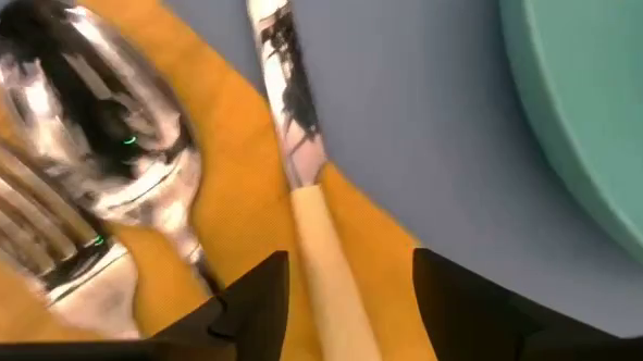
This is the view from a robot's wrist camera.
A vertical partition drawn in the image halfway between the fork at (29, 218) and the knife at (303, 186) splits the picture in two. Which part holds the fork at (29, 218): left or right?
left
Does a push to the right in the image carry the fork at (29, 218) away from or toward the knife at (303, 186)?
toward
